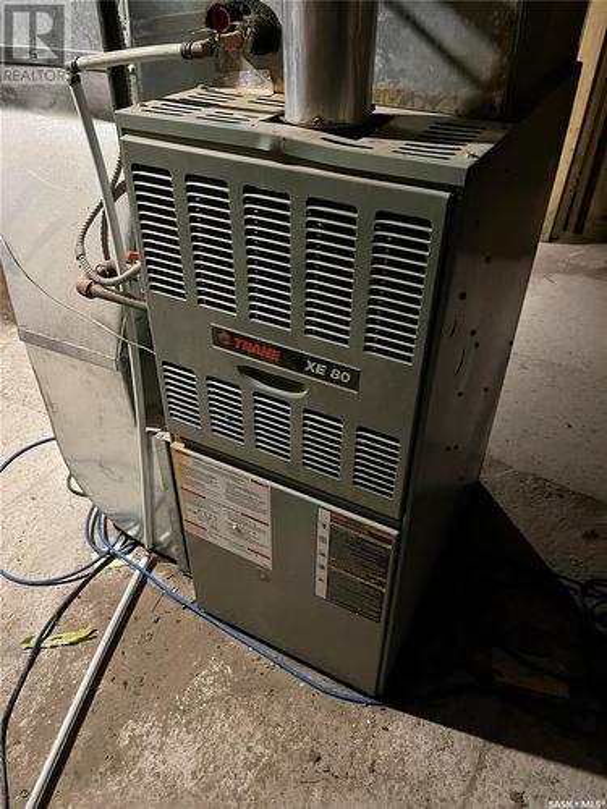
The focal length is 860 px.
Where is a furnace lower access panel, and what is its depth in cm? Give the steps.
Location: (288, 567)
Edge pixels: (172, 450), (379, 644)
Apparent size = √((379 − 172)² + (644 − 450)²) = 284 px
Physical size ≈ 59.0 cm
Depth = focal length × physical size ÷ apparent size = 860 × 59.0 ÷ 284 = 178.7 cm
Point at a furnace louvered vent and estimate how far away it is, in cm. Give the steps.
Location: (397, 285)
Edge pixels: (390, 358), (403, 216)
Apparent size = √((403 − 390)² + (358 − 216)²) = 143 px
Physical size ≈ 21.2 cm
Depth = focal length × physical size ÷ apparent size = 860 × 21.2 ÷ 143 = 127.5 cm
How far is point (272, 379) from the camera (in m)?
1.52
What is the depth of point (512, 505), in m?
2.46
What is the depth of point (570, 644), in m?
2.06
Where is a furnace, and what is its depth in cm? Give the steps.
Location: (331, 345)
Edge pixels: (311, 660), (340, 131)
Apparent size = √((340 − 311)² + (660 − 131)²) = 530 px
Physical size ≈ 89.0 cm
Depth = focal length × physical size ÷ apparent size = 860 × 89.0 ÷ 530 = 144.4 cm
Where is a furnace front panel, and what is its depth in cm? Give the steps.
Location: (288, 313)
Edge pixels: (198, 148), (399, 513)
Apparent size = √((399 − 198)² + (513 − 148)²) = 417 px
Physical size ≈ 67.5 cm
Depth = focal length × physical size ÷ apparent size = 860 × 67.5 ÷ 417 = 139.2 cm
